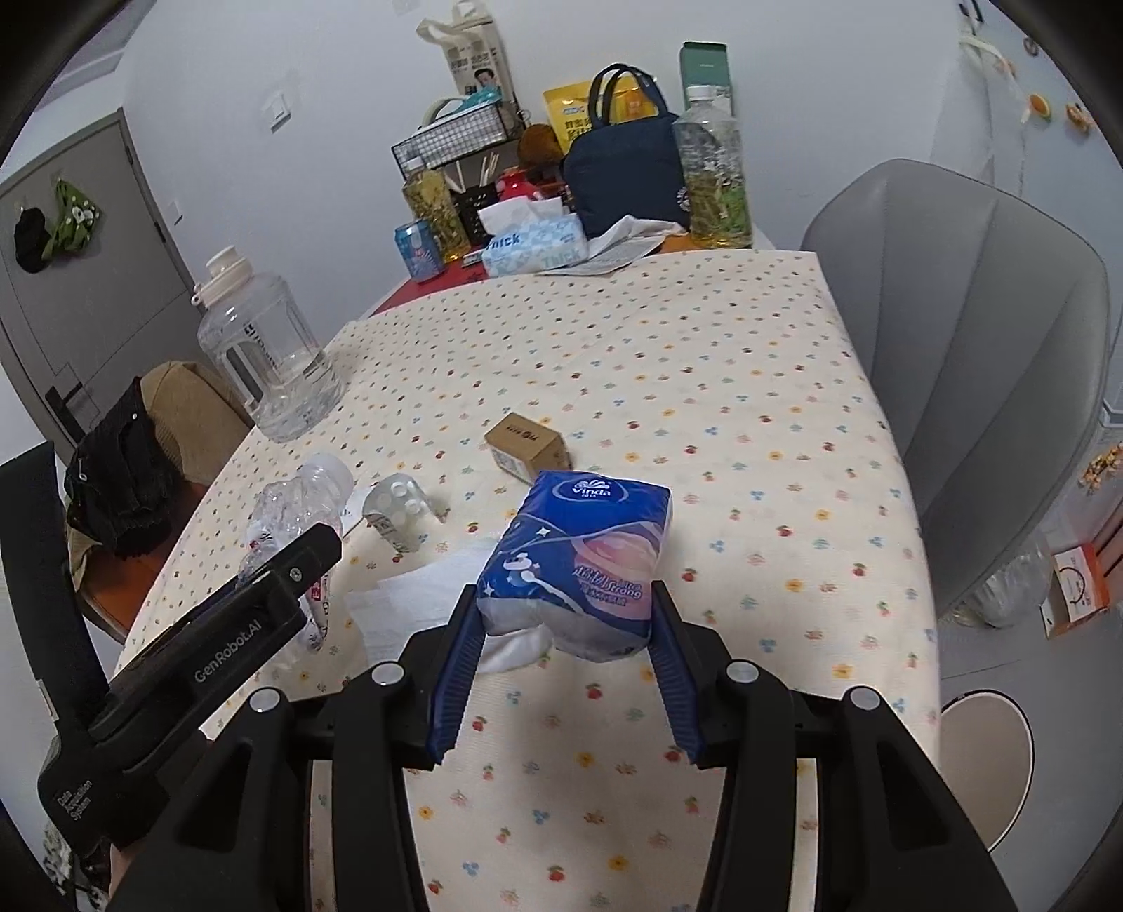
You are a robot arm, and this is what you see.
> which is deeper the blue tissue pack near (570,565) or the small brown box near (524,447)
The small brown box
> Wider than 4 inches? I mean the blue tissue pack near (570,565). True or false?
False
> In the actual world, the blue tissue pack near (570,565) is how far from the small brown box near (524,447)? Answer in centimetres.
14.0 centimetres
